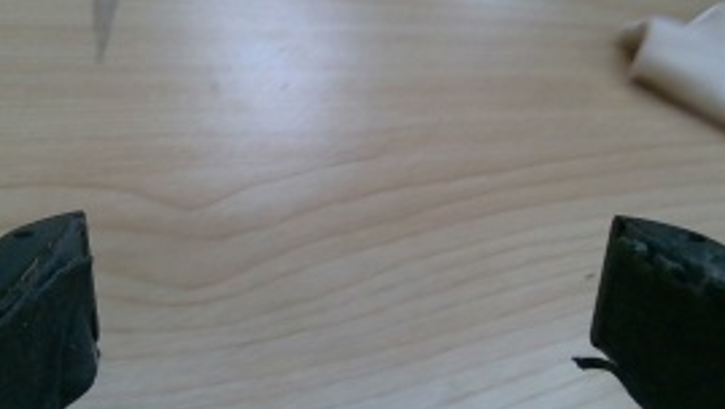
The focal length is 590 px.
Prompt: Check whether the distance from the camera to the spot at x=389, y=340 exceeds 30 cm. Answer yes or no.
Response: no

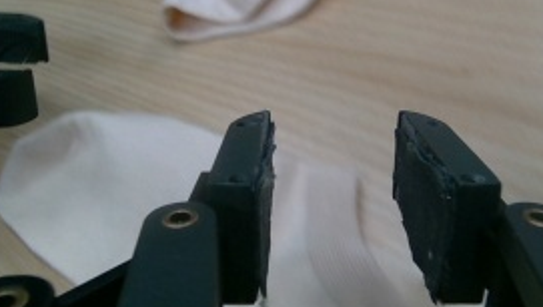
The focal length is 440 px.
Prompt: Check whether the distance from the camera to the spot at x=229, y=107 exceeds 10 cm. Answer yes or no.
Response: yes

